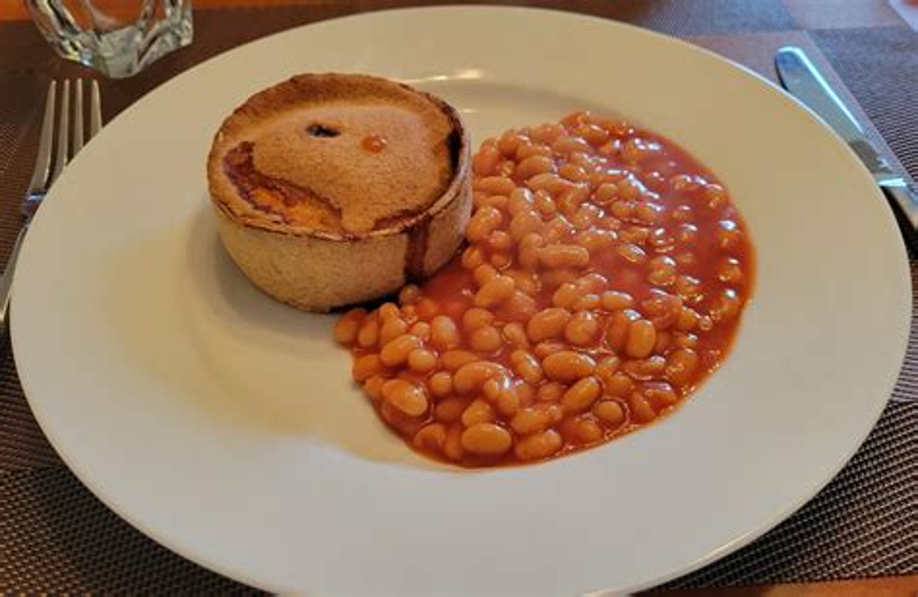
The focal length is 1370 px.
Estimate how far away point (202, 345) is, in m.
0.44
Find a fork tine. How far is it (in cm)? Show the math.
Location: (45, 142)
Edge pixels: (37, 188), (55, 82)
Span in pixels = sqrt((55 - 37)**2 + (188 - 82)**2) = 108 px
True span ~ 4.0 cm
Distance from the camera = focal length * true span / span in pixels = 1370 * 4.0 / 108 = 50.7 cm
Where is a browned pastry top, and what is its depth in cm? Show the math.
Location: (332, 156)
Edge pixels: (208, 167), (452, 142)
Span in pixels = sqrt((452 - 208)**2 + (167 - 142)**2) = 245 px
True span ~ 8.3 cm
Distance from the camera = focal length * true span / span in pixels = 1370 * 8.3 / 245 = 46.4 cm
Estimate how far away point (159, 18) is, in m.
0.57
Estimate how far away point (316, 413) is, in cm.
42.8
